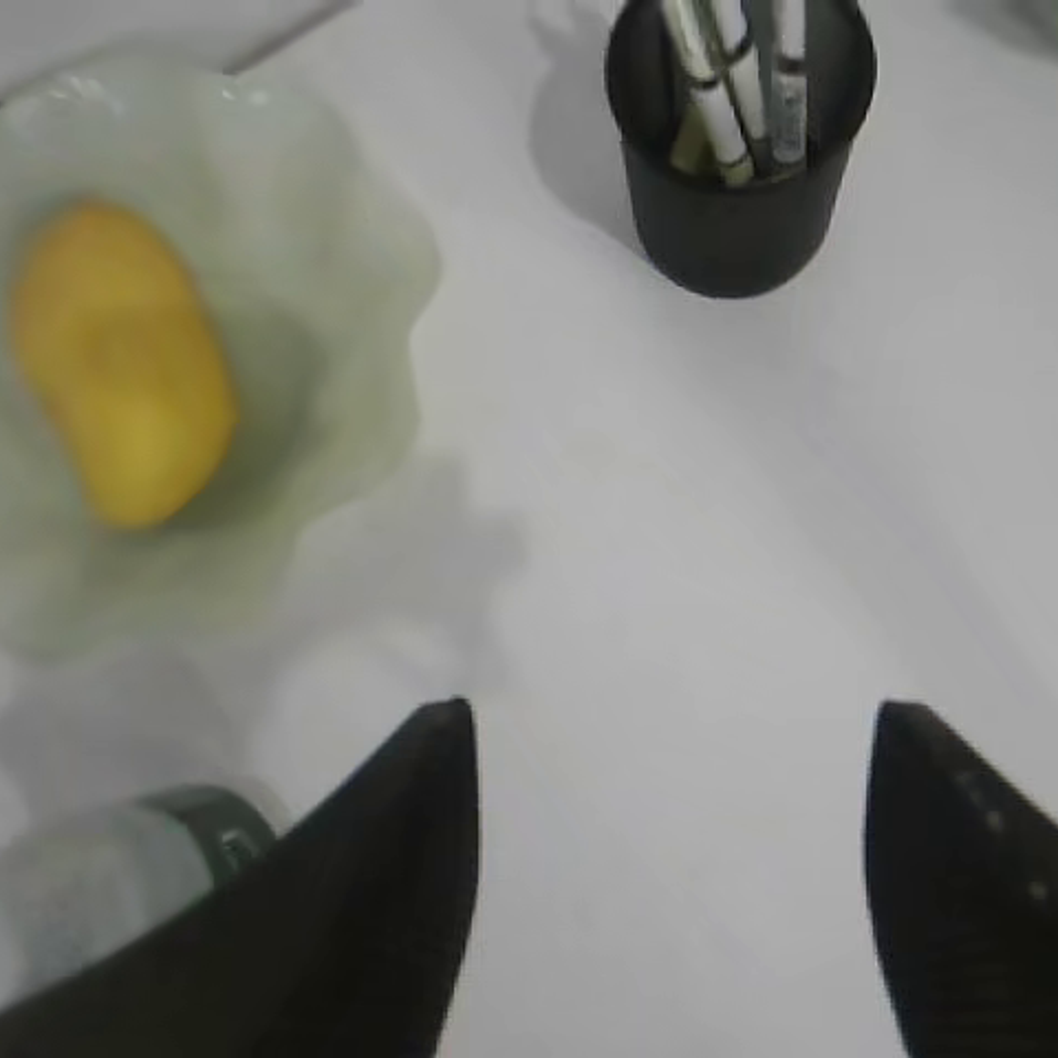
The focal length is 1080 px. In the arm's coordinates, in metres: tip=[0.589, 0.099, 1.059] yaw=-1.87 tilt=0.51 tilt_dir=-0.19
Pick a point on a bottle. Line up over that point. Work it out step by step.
Bottle: at (95, 880)
Spot straight below the gripper: (705, 691)
Offset right in the picture ≈ -0.157 m
Offset up in the picture ≈ -0.043 m
Picture right, in the arm's axes = (cos(yaw), sin(yaw)) = (cos(-1.87), sin(-1.87)) = (-0.295, -0.956)
Picture up, in the arm's axes = (-sin(yaw), cos(yaw)) = (0.956, -0.295)
Move = offset right × picture right + offset up × picture up = -0.157 × (-0.295, -0.956) + (-0.043) × (0.956, -0.295) = (0.005, 0.163) m
Goal = tip + move = (0.589, 0.099) + (0.005, 0.163) = (0.594, 0.262) m
Length of the move = √(0.005² + 0.163²) = 0.163 m
Lined up before moving (within 0.02 m)? 0.163 ≥ 0.02, so no
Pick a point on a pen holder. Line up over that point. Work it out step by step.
Pen holder: at (721, 241)
Spot straight below the gripper: (705, 691)
Offset right in the picture ≈ 0.007 m
Offset up in the picture ≈ 0.151 m
Picture right, in the arm's axes = (cos(yaw), sin(yaw)) = (cos(-1.87), sin(-1.87)) = (-0.295, -0.956)
Picture up, in the arm's axes = (-sin(yaw), cos(yaw)) = (0.956, -0.295)
Move = offset right × picture right + offset up × picture up = 0.007 × (-0.295, -0.956) + 0.151 × (0.956, -0.295) = (0.142, -0.051) m
Goal = tip + move = (0.589, 0.099) + (0.142, -0.051) = (0.731, 0.048) m
Length of the move = √(0.142² + (-0.051)²) = 0.151 m
Lined up before moving (within 0.02 m)? 0.151 ≥ 0.02, so no
